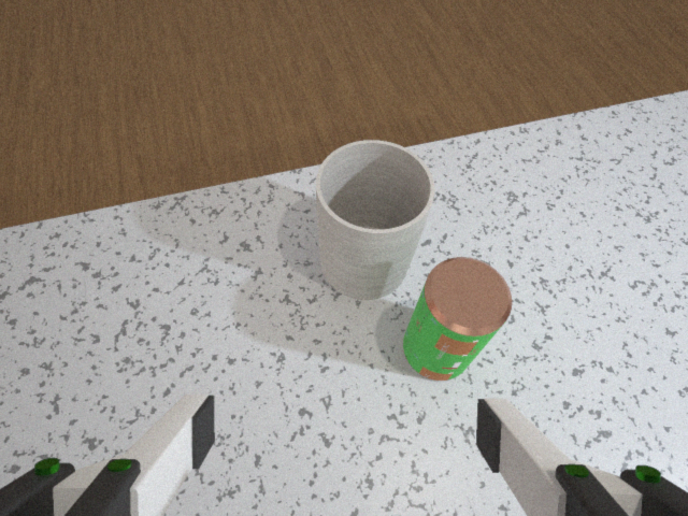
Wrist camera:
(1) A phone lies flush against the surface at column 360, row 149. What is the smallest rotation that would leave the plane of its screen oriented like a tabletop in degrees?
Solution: Approx. 89 deg.
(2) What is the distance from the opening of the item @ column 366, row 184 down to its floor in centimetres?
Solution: Approx. 12.5 cm.
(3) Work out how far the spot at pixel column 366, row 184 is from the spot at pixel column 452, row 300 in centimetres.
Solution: Approx. 16.7 cm.
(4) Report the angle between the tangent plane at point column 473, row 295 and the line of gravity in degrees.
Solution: Approx. 90 deg.
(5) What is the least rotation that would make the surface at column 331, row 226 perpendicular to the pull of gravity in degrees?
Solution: Approx. 89 deg.
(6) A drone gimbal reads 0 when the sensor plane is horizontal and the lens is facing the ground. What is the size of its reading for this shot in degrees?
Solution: Approx. 31 deg.
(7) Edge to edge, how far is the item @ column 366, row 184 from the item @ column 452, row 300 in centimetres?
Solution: Approx. 3.6 cm.
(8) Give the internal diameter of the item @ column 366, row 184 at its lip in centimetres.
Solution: Approx. 9.2 cm.
